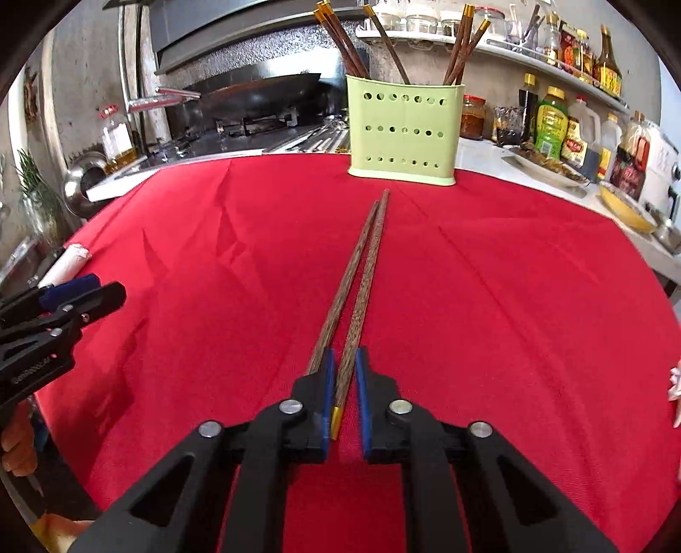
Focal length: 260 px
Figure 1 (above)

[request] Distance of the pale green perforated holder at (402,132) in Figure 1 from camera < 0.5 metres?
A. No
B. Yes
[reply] B. Yes
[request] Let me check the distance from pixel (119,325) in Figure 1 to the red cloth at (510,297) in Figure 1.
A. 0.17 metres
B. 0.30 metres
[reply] B. 0.30 metres
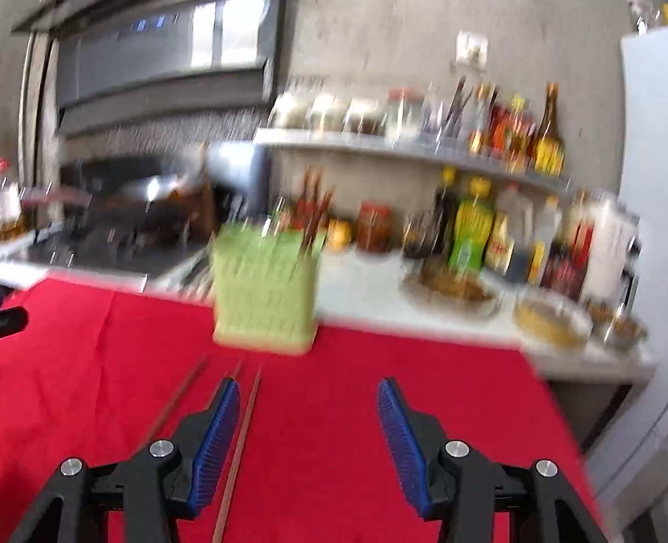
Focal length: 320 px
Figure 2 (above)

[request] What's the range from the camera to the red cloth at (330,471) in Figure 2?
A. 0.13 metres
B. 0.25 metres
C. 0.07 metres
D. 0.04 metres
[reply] B. 0.25 metres
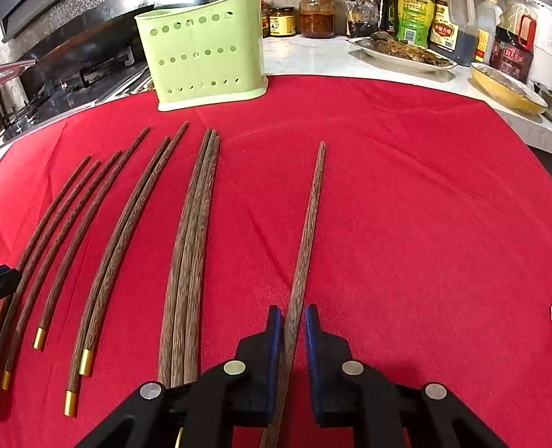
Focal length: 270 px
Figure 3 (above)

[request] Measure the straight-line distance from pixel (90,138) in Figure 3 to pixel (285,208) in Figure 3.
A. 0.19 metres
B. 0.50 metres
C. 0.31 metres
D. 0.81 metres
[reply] C. 0.31 metres
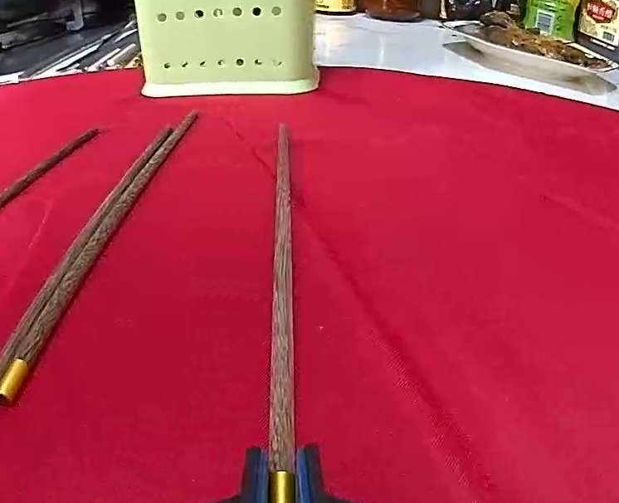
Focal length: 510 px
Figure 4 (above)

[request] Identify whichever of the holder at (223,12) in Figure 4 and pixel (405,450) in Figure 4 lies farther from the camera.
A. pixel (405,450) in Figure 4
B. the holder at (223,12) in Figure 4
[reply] B. the holder at (223,12) in Figure 4
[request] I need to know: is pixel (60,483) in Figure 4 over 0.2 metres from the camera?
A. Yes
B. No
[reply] B. No
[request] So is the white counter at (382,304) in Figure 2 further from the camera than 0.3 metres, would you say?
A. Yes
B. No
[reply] A. Yes
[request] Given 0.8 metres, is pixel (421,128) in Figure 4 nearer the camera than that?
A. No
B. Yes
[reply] B. Yes
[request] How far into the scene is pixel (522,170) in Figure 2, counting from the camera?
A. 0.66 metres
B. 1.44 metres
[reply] A. 0.66 metres
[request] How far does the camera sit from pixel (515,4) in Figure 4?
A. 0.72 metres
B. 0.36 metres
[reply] A. 0.72 metres
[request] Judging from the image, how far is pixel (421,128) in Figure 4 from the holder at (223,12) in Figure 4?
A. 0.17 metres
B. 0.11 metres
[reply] A. 0.17 metres
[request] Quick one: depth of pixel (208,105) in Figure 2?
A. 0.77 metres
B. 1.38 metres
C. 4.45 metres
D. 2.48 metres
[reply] A. 0.77 metres
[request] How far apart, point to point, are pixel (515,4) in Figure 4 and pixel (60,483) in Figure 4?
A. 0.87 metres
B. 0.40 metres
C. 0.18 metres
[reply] A. 0.87 metres
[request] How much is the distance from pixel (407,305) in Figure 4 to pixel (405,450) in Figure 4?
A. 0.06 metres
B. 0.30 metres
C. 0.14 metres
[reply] A. 0.06 metres
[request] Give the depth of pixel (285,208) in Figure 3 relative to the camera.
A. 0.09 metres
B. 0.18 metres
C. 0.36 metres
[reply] B. 0.18 metres
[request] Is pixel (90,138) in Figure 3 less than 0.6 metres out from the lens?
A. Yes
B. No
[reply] A. Yes
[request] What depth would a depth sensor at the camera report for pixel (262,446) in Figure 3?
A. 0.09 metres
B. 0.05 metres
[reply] A. 0.09 metres
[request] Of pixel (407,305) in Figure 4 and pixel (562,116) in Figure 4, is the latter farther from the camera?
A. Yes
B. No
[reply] A. Yes
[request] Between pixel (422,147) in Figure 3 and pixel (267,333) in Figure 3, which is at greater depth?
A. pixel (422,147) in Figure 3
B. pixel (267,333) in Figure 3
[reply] A. pixel (422,147) in Figure 3
